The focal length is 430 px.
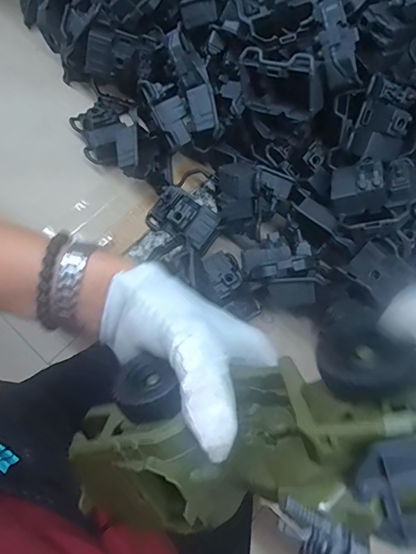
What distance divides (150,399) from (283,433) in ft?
0.22

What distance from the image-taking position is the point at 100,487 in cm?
22.3

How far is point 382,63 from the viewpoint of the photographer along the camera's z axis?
0.34 metres

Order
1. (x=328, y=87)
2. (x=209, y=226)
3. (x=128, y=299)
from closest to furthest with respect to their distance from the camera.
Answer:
(x=128, y=299), (x=328, y=87), (x=209, y=226)

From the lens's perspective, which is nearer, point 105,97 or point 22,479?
point 22,479

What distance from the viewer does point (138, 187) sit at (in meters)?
0.44

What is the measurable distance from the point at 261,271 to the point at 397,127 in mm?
161

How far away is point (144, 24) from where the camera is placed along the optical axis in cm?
43.3

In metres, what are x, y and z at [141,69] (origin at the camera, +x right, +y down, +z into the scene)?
(-0.065, -0.205, 0.420)

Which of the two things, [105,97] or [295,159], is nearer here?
[295,159]

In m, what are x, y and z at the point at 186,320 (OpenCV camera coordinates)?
(-0.011, 0.022, 0.219)

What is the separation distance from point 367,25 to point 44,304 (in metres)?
0.31

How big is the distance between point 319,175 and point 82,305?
0.797 ft

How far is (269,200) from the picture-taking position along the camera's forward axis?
395 millimetres

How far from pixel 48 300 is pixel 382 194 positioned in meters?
0.26

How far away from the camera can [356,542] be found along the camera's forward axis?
15.7 cm

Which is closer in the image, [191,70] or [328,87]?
[328,87]

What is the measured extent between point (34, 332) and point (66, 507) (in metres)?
0.18

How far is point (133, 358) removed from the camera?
25.5 cm

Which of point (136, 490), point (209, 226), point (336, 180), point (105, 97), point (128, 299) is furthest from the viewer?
point (105, 97)

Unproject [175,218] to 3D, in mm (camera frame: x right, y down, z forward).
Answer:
(-30, -54, 397)

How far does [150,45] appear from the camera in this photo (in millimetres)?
421

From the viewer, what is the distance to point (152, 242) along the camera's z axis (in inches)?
16.84
